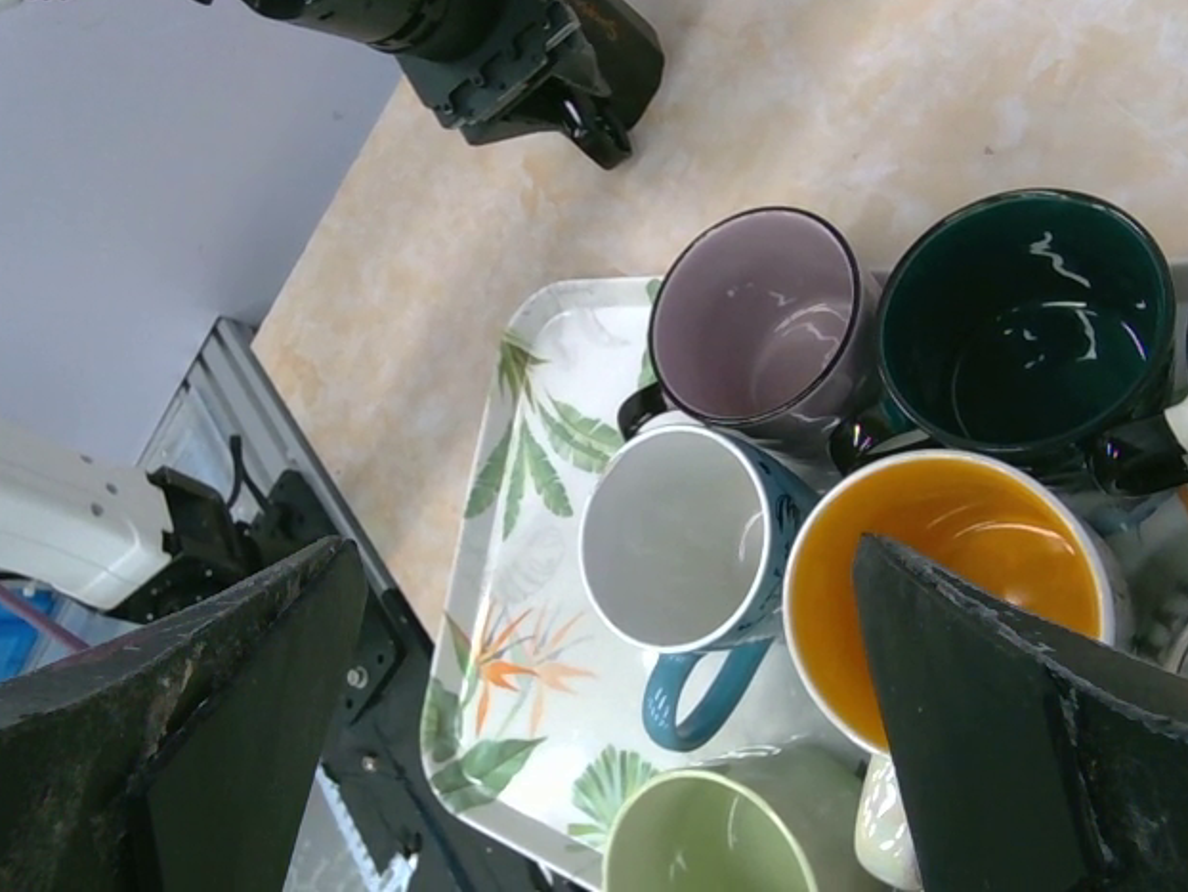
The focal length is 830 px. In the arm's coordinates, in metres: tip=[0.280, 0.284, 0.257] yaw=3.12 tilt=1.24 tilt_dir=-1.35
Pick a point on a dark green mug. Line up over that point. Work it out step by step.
Dark green mug: at (1024, 314)
Going straight down, the gripper lands at: (943, 629)
Gap right in the picture ~ 0.049 m
Gap up in the picture ~ 0.120 m
Picture right, in the arm's axes = (cos(yaw), sin(yaw)) = (cos(3.12), sin(3.12)) = (-1.000, 0.022)
Picture up, in the arm's axes = (-sin(yaw), cos(yaw)) = (-0.022, -1.000)
Move = gap right * picture right + gap up * picture up = 0.049 * (-1.000, 0.022) + 0.120 * (-0.022, -1.000) = (-0.052, -0.119) m
New position = tip + move = (0.280, 0.284) + (-0.052, -0.119) = (0.228, 0.165) m
Distance to move = sqrt((-0.052)**2 + (-0.119)**2) = 0.130 m
Already lined up (within 0.02 m)? 0.130 >= 0.02, so no
